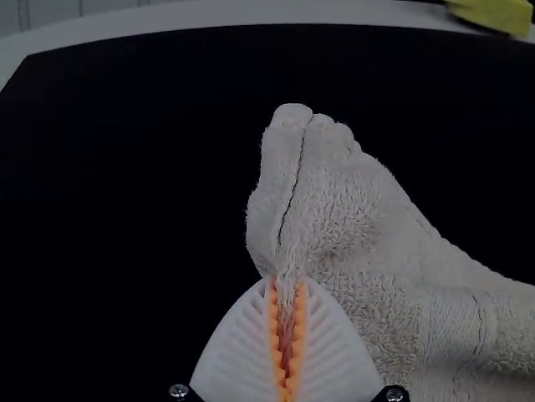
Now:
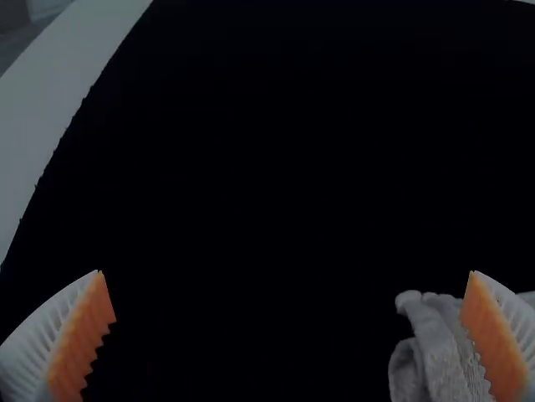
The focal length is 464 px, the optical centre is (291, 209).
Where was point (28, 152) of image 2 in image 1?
out of view
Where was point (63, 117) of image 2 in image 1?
out of view
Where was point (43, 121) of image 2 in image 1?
out of view
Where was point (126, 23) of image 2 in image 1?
out of view
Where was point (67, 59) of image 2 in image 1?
out of view
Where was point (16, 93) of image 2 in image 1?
out of view
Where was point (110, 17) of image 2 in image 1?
out of view
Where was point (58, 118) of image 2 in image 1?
out of view
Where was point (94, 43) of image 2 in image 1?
out of view
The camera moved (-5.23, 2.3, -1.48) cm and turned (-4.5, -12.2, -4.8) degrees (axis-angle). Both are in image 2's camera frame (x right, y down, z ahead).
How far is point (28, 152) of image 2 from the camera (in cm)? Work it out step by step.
Same point in image 1: out of view, so can't triangulate
Depth by eye: about 34.7 cm
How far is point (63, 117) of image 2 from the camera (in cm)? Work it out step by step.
Same point in image 1: out of view, so can't triangulate
Depth by eye: about 38.3 cm
